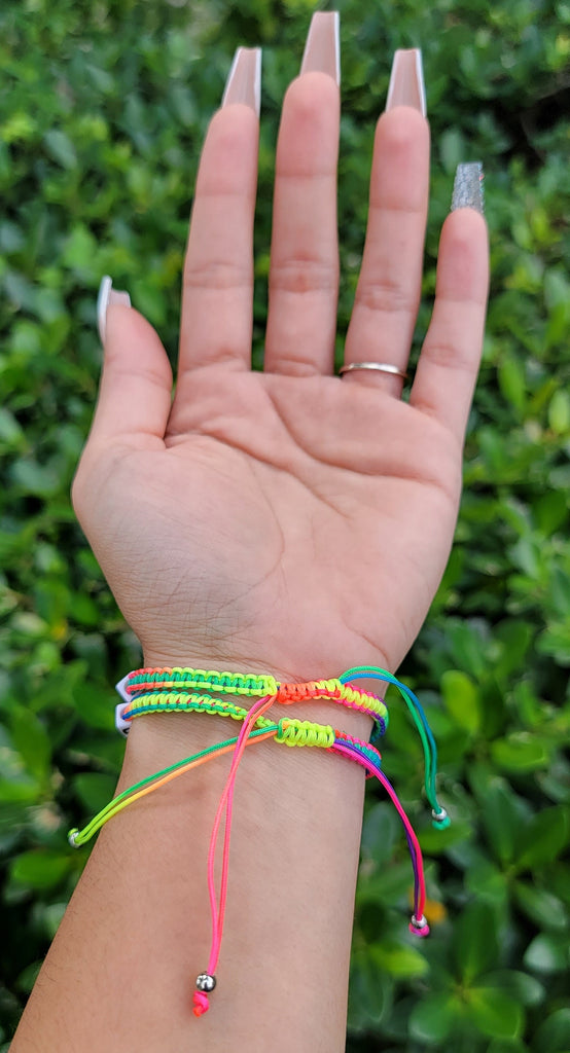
Which of the adjustable sliding knot located at column 308, row 691 and the long white acrylic nail located at column 323, row 45 is at the greater distance from the camera?
A) the adjustable sliding knot B) the long white acrylic nail
Answer: B) the long white acrylic nail
For a two-finger grasp, how wide is the long white acrylic nail located at column 323, row 45? Report lengths in m.
Answer: 0.009 metres
